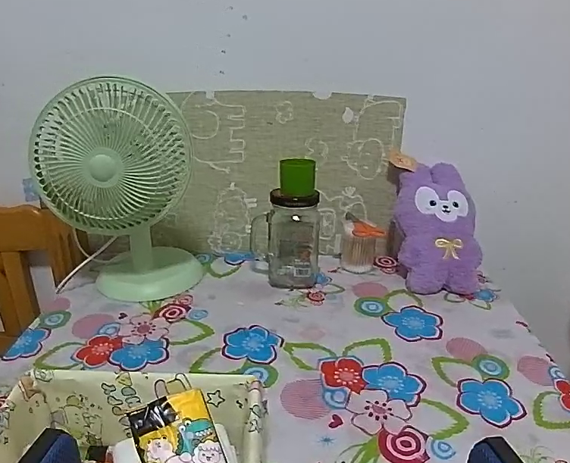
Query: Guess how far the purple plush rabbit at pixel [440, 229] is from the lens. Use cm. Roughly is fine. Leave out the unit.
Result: 68
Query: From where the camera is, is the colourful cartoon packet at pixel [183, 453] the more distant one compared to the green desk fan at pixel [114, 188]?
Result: No.
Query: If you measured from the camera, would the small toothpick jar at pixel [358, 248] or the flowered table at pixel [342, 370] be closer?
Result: flowered table
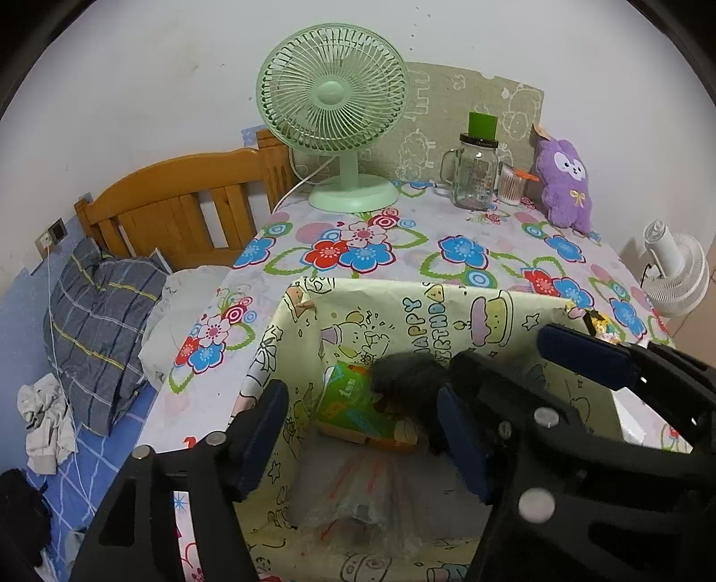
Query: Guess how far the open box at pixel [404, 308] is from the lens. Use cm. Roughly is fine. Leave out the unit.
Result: 17
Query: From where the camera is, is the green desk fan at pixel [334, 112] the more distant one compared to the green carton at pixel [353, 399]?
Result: Yes.
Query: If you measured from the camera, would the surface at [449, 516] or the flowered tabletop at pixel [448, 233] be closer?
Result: surface at [449, 516]
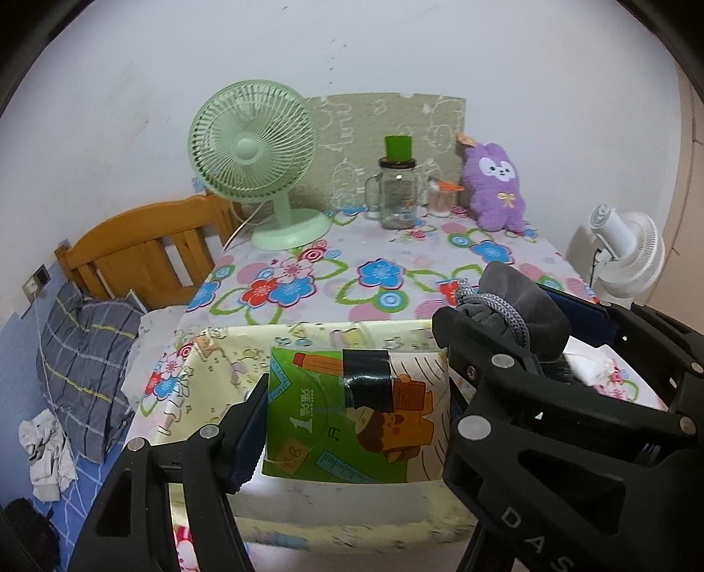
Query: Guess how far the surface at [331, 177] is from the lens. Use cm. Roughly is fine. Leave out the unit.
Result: 58
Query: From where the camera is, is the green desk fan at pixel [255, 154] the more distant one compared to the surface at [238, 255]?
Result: No.
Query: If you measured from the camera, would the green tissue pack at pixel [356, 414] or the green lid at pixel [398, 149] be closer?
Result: green tissue pack
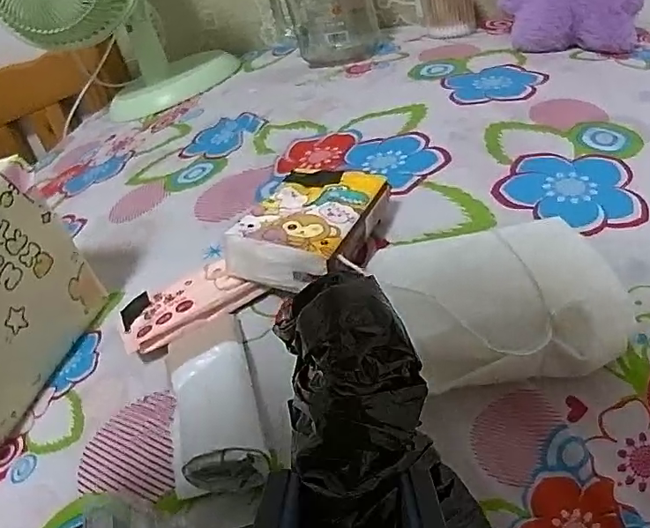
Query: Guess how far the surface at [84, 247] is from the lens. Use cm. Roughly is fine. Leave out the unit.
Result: 35
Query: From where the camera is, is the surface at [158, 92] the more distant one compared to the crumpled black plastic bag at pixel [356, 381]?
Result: Yes.
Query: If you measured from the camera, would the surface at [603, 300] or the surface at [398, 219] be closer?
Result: surface at [603, 300]
